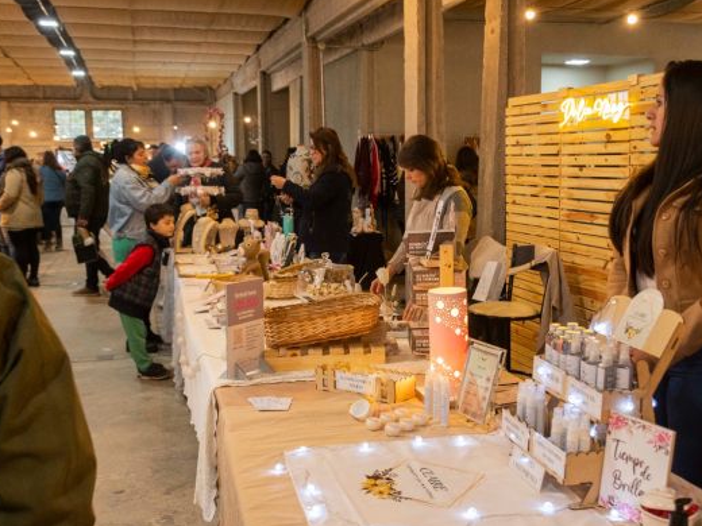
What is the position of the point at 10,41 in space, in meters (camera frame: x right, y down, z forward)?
(-6.01, -3.93, 13.79)

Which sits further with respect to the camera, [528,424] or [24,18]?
[24,18]

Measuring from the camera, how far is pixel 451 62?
990cm

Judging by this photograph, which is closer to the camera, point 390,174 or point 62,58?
point 390,174

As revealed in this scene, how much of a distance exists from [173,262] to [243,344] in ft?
9.74

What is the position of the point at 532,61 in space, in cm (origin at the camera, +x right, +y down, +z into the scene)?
(233, -259, 959)

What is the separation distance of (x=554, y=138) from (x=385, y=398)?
318cm

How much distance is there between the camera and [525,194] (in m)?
5.32

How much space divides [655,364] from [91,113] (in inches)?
1068

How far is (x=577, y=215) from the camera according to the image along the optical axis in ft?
15.4

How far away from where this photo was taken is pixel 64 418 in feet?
3.93

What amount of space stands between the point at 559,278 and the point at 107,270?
5.87 meters

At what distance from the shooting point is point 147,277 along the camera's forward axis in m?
5.03

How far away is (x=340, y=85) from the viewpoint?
38.1 ft

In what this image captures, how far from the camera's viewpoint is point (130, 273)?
16.4 ft

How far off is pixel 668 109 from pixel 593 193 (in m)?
2.42

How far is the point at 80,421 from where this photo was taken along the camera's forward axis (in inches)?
49.1

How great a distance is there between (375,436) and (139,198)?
443cm

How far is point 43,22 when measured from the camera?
39.0 feet

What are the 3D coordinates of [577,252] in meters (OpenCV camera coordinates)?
(1.42, -0.06, 4.70)

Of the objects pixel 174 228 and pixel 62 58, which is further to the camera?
pixel 62 58

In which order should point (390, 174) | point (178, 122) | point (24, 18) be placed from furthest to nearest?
point (178, 122), point (24, 18), point (390, 174)

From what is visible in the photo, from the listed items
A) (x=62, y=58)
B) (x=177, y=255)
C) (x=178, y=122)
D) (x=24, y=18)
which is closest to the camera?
(x=177, y=255)
